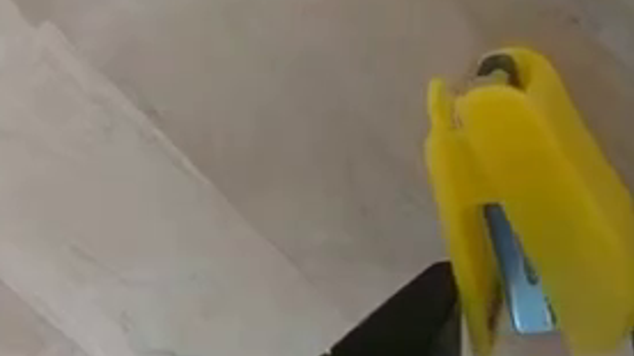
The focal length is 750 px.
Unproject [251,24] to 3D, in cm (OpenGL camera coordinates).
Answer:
(-0.8, 2.0, -9.9)

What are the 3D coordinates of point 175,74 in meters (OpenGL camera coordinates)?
(-0.018, 0.014, -0.106)

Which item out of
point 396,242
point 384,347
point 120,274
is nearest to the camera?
point 384,347

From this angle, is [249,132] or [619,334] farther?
[249,132]

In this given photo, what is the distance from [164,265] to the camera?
123mm

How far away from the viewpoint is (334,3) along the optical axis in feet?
0.305

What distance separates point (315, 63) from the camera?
98 mm

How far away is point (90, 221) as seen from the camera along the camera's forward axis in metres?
0.124

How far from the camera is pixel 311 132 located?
0.336 ft

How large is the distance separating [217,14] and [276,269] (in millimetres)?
39

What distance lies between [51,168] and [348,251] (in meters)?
0.047

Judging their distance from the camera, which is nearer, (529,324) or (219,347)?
(529,324)

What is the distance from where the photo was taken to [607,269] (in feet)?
0.259

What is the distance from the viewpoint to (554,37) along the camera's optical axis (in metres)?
0.084

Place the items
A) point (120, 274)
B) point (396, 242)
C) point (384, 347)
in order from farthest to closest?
point (120, 274) → point (396, 242) → point (384, 347)

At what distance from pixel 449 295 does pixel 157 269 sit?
0.053 meters

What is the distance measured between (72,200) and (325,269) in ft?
0.134

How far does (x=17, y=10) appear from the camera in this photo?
0.111 m

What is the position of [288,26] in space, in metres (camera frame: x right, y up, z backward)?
(-0.003, 0.019, -0.097)

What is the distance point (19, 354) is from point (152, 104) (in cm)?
6.1

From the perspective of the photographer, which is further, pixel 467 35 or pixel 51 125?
pixel 51 125

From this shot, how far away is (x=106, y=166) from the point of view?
0.118 metres

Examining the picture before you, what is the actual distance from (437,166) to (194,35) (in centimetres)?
3.9
